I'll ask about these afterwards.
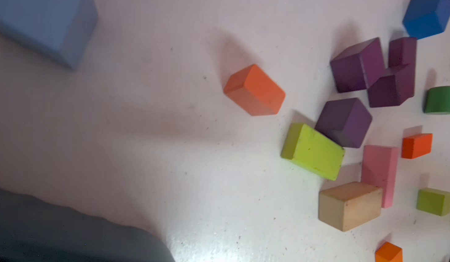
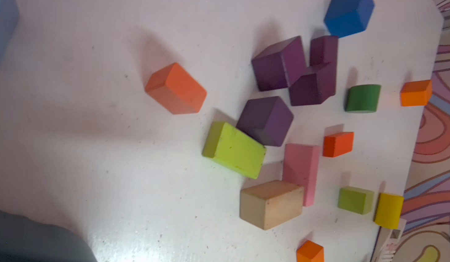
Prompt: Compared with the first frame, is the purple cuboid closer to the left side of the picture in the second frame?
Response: yes

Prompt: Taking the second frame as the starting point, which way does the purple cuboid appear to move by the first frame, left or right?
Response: right

